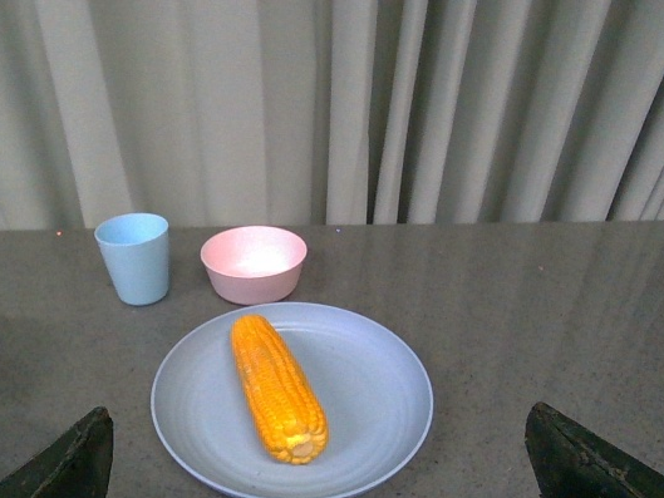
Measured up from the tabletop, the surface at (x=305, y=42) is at 239 mm.
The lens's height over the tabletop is 307 mm.
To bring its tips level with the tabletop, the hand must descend 233 mm.
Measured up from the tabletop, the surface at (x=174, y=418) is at 18 mm.
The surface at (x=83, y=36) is 251 mm above the tabletop.
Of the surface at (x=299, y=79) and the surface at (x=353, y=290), the surface at (x=299, y=79) is higher.
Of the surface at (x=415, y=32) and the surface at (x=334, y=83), the surface at (x=334, y=83) is lower.
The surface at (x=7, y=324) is 0 mm above the tabletop.
